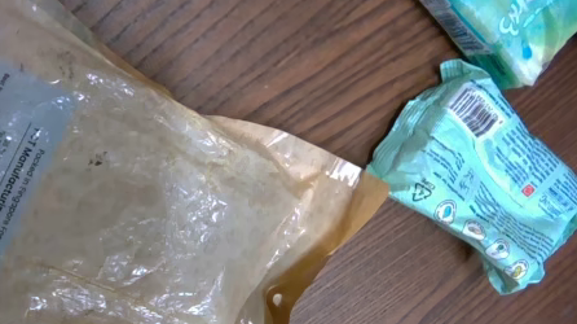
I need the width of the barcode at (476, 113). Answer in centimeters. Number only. 1.5
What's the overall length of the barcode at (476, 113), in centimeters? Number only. 2.4
